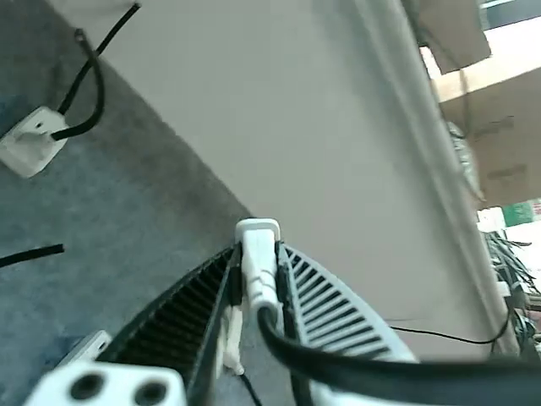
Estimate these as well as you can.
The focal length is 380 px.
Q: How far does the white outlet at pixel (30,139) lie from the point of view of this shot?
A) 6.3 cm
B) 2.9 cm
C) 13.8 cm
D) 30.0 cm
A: D
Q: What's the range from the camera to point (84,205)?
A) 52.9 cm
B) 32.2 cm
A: B
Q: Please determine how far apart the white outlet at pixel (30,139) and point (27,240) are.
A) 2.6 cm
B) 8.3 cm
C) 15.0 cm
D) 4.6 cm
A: B
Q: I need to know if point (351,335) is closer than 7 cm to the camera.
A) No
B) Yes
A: A
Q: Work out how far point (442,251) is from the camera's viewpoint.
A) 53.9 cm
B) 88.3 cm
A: A
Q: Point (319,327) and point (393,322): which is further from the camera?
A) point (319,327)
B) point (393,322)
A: B
